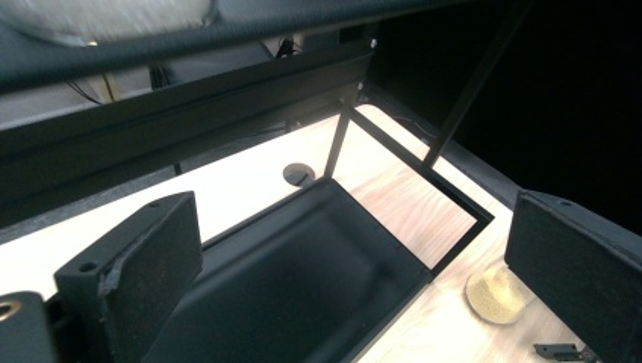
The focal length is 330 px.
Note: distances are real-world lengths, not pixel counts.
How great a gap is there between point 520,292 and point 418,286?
0.383 feet

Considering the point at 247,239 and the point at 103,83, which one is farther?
the point at 103,83

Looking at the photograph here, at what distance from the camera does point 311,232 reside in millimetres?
402

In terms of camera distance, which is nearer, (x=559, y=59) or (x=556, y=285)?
(x=556, y=285)

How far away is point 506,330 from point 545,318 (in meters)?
0.061

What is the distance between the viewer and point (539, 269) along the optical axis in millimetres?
80

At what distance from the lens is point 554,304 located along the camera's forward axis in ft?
0.250

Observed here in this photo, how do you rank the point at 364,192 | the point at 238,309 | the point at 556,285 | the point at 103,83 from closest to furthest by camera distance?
1. the point at 556,285
2. the point at 238,309
3. the point at 364,192
4. the point at 103,83

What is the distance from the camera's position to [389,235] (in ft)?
1.379

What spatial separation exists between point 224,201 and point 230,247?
2.64 inches

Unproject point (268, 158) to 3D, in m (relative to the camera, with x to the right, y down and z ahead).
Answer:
(-0.076, -0.035, 0.478)

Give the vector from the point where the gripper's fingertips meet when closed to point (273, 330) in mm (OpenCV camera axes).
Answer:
(-56, 136, 203)

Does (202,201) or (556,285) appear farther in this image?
(202,201)

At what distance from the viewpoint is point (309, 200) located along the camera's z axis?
43.4 cm

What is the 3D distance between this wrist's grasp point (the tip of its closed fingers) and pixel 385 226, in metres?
0.327

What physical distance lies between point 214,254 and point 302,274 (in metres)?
0.098

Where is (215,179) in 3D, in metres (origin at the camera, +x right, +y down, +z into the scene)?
(-0.139, -0.003, 0.432)

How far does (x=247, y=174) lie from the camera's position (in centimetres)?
44.9

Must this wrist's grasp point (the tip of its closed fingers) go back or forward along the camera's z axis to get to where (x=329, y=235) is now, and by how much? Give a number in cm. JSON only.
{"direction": "forward", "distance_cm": 29.0}

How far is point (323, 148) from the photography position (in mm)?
514

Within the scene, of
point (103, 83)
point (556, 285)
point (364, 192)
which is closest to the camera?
point (556, 285)

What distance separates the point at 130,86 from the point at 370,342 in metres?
1.623

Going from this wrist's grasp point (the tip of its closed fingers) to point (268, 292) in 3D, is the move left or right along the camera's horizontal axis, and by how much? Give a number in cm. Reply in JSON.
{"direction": "left", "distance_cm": 6.4}

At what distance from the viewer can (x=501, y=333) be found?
367mm

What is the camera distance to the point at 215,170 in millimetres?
443

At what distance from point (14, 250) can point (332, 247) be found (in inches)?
12.77

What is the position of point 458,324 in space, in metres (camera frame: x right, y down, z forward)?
(0.153, 0.159, 0.365)
